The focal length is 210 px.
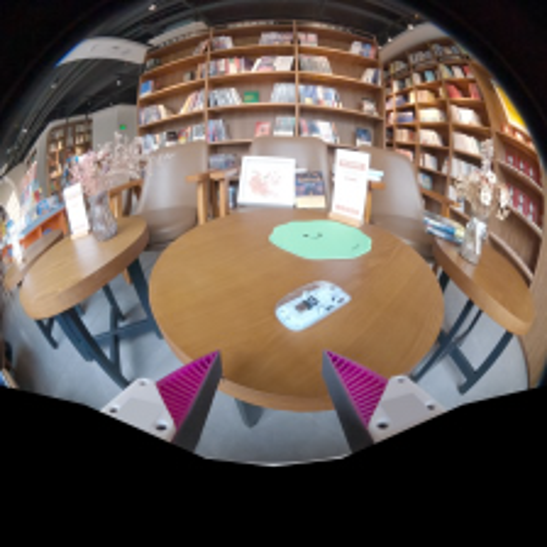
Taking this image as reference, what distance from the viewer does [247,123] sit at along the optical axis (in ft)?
6.15

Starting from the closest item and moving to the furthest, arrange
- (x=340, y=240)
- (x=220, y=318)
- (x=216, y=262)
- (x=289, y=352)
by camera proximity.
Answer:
(x=289, y=352) < (x=220, y=318) < (x=216, y=262) < (x=340, y=240)

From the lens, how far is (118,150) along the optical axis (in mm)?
397

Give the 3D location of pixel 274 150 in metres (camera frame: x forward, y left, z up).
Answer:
(1.104, -0.005, 0.716)

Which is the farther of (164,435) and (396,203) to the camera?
(396,203)

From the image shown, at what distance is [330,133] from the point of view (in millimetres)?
1689

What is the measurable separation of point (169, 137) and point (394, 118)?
3736 mm

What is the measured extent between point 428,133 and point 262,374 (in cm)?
337.0

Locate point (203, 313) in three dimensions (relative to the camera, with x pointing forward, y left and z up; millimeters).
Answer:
(281, 97, -57)

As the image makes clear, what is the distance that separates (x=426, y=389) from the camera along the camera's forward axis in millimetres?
595

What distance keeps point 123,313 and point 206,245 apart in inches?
34.98

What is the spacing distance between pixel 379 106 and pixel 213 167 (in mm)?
1870

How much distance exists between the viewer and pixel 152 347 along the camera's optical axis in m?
0.80

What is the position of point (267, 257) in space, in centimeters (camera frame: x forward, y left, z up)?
(41.5, 1.3, 2.9)

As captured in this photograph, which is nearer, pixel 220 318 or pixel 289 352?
pixel 289 352

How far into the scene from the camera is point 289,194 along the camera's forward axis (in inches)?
42.32

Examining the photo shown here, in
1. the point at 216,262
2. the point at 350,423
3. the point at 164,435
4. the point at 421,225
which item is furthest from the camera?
the point at 421,225

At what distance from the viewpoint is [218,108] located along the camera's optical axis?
1.56 metres

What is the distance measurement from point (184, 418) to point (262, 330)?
0.19 metres

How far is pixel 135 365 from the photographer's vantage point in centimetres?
70.7

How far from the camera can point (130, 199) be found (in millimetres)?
1195

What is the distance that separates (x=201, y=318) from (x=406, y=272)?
0.39m
